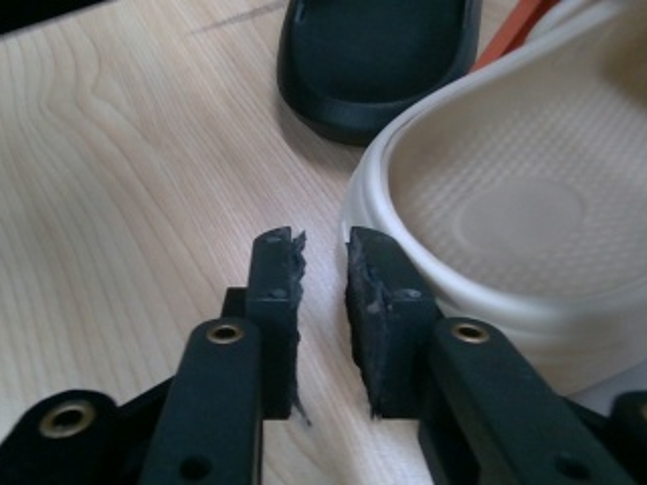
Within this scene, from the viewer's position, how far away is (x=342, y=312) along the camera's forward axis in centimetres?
15.8

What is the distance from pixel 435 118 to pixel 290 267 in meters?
0.062

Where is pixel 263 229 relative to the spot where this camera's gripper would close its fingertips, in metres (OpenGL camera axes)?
(-0.024, 0.014, -0.066)

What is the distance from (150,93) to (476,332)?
0.703 ft

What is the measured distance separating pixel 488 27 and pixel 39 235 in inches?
10.27

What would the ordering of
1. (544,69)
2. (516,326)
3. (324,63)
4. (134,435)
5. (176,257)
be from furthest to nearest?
(324,63), (176,257), (544,69), (516,326), (134,435)

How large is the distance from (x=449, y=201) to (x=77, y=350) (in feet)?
0.444

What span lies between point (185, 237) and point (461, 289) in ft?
0.422

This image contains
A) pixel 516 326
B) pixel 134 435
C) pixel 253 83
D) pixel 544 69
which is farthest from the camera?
pixel 253 83

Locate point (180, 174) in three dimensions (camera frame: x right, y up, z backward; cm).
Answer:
(-6.5, 3.1, -19.5)

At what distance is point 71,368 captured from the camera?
146 mm

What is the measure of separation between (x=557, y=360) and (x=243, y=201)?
0.446ft

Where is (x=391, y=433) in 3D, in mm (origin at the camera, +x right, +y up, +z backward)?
(20, -58, -136)

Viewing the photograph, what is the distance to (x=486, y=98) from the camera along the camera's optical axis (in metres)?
0.128

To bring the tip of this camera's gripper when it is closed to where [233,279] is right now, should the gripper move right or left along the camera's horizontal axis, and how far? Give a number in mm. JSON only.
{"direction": "left", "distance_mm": 34}

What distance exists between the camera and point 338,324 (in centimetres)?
15.5

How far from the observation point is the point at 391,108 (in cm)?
18.2

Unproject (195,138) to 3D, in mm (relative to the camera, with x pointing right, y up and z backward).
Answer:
(-63, 51, -209)

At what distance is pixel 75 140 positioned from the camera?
0.209m

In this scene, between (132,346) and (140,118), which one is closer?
(132,346)

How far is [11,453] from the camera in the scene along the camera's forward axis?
0.163 ft

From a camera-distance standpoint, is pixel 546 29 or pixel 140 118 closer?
pixel 546 29

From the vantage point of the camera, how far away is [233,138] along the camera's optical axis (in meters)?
0.208

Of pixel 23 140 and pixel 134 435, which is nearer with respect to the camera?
pixel 134 435

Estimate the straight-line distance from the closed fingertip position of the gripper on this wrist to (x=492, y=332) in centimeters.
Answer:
4.6

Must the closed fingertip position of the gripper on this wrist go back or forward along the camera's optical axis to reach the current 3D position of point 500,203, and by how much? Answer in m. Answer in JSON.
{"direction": "forward", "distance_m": 0.018}

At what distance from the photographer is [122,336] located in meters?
0.152
